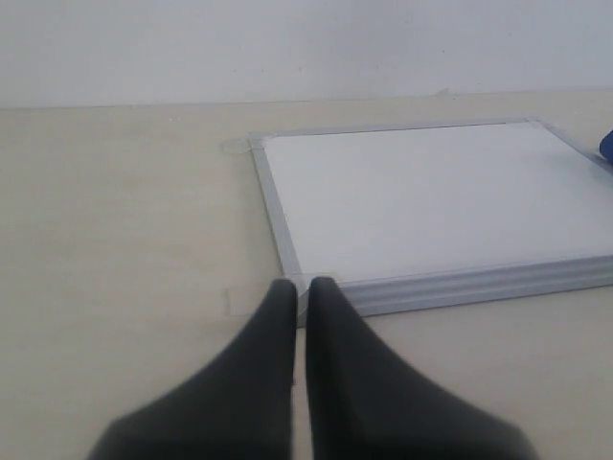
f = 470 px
The whiteboard seen at x=431, y=201 sits 472 millimeters from the camera.
From the lens, pixel x=81, y=343 is about 320 millimeters away.
The image puts pixel x=257, y=203 at a depth of 462 millimeters.
Seen from the camera, pixel x=472, y=27 lies at a depth of 660 millimeters.
Pixel x=539, y=154 is at a depth of 562 millimeters.
From the look of it, pixel x=449, y=24 is 653 millimeters from the camera.
